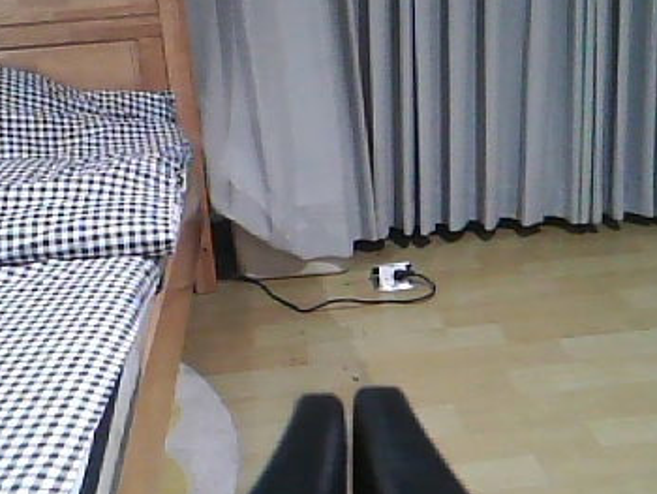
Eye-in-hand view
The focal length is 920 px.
Q: distance between pixel (402, 83) and pixel (265, 156), in metres? 0.48 m
Q: distance between pixel (402, 248) and pixel (432, 128), in metres? 0.39 m
Q: distance between pixel (654, 472) and pixel (438, 282), in metres? 1.01 m
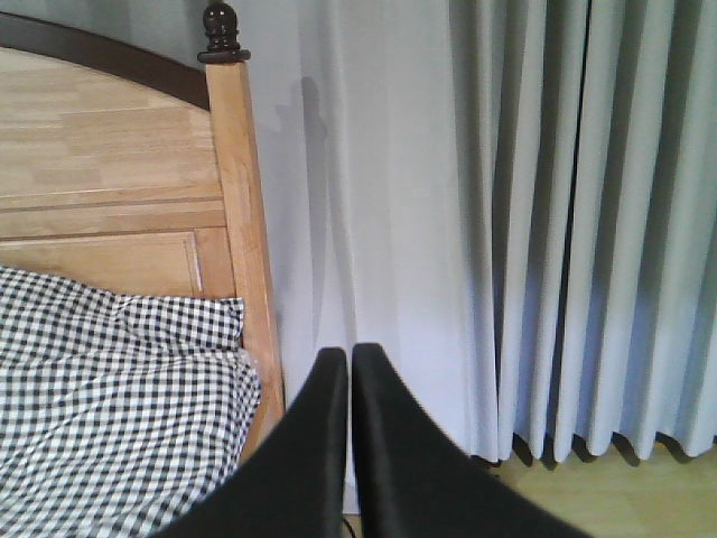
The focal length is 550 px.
Q: distance between pixel (505, 107) and pixel (570, 388), in metres? 0.68 m
Q: distance between pixel (273, 148) and pixel (29, 169), in metres? 0.45 m
Q: distance between pixel (18, 113) and pixel (485, 61), in metres? 0.88 m
